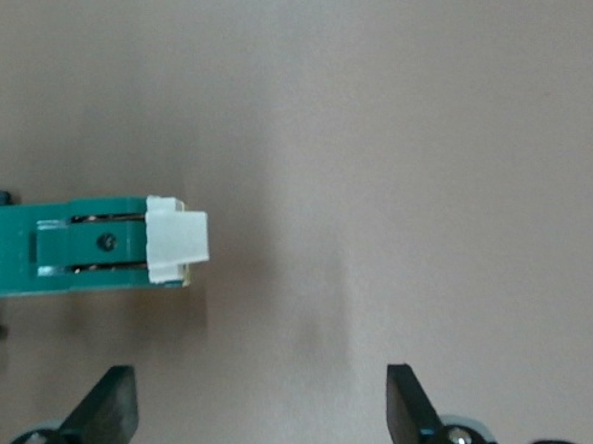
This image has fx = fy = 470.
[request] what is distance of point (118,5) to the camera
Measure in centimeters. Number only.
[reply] 26.7
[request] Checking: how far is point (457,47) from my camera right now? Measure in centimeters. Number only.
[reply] 28.4
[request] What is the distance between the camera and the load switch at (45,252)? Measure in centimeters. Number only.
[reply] 21.6
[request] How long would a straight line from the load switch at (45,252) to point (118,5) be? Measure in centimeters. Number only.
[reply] 15.0
